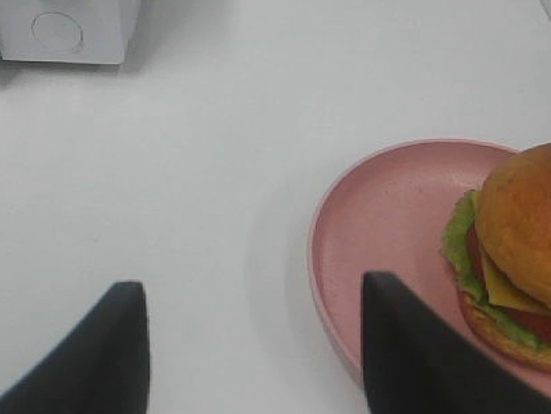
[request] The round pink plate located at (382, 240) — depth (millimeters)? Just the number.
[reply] 430
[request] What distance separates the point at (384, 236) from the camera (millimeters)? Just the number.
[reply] 431
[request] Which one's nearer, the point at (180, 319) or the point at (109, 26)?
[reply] point at (180, 319)
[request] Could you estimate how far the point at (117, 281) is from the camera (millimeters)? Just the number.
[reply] 406
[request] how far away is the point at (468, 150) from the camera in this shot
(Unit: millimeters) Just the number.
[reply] 456
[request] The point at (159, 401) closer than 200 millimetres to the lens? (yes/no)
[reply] No
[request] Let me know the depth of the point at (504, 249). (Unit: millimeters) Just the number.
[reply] 349
